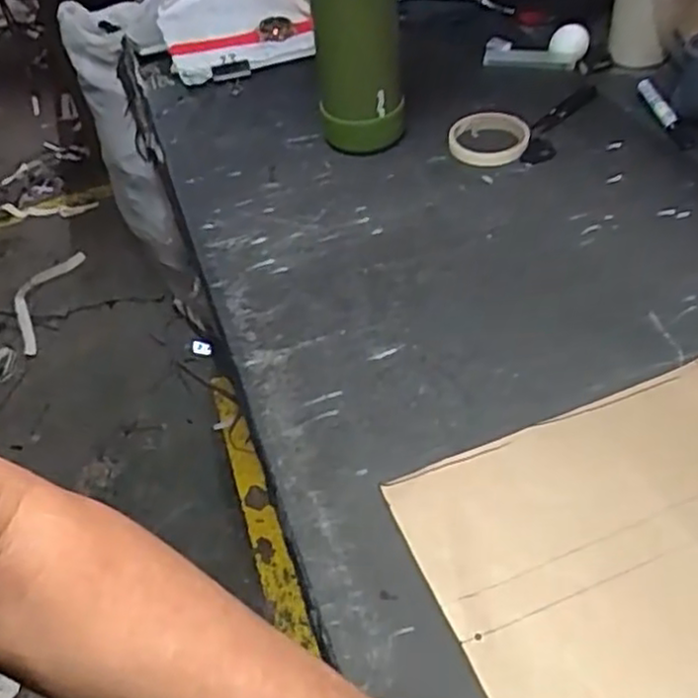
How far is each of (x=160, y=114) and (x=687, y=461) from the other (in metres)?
0.747

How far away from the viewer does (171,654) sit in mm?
311

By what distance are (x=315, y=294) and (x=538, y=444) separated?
0.802 feet

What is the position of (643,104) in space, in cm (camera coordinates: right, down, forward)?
(35.2, -29.3, 86.8)

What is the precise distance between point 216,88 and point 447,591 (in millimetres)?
761

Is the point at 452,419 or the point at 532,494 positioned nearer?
the point at 532,494

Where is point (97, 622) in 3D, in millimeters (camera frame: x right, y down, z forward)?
(-107, 117, 309)

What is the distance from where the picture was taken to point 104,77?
4.135 ft

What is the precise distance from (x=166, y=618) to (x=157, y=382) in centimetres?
158.6

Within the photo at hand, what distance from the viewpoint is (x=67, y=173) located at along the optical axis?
8.744 ft

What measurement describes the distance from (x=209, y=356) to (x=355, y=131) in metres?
1.139

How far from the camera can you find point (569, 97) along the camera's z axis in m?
0.861

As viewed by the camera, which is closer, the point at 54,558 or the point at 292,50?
the point at 54,558

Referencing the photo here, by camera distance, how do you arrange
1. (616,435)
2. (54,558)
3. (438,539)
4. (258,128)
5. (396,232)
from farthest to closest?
(258,128) → (396,232) → (616,435) → (438,539) → (54,558)

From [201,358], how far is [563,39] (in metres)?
1.213

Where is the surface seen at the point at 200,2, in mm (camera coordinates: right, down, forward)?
(-226, -527, 1102)

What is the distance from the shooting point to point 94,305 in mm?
2037

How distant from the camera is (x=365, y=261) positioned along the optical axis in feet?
2.243

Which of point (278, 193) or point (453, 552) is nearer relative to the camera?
point (453, 552)

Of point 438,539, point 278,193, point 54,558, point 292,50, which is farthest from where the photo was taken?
point 292,50

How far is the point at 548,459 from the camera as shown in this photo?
1.727 feet

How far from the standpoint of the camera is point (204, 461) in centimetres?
167.9

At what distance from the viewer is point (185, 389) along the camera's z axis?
1819mm
